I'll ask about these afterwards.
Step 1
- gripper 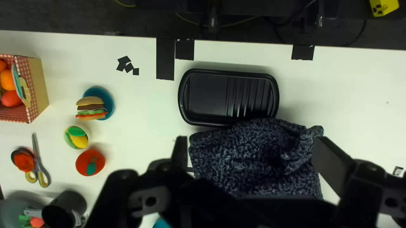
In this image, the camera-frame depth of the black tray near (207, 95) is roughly 62.5 centimetres.
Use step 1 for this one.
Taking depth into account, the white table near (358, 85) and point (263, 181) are 33.1 centimetres apart.
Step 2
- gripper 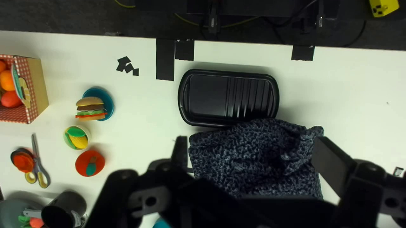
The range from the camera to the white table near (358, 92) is 57.1 centimetres.
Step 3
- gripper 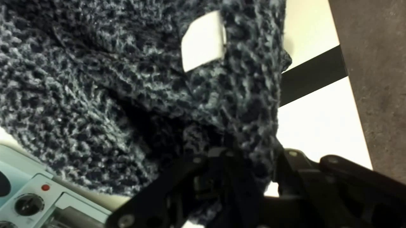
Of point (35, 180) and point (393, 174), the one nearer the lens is point (35, 180).
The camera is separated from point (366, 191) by 10.2 centimetres.
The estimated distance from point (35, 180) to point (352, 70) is 120.9 centimetres.
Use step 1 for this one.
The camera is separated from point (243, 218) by 7.5 centimetres.
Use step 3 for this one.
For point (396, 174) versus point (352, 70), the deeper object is point (396, 174).
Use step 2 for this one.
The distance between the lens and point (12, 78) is 60.8 centimetres.
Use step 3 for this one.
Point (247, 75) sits 13.7 centimetres from the camera.
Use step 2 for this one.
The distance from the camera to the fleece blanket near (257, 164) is 54.9 centimetres.
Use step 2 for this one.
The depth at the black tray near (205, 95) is 62.5 centimetres.
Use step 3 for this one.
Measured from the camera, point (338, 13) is 96.6 centimetres away.
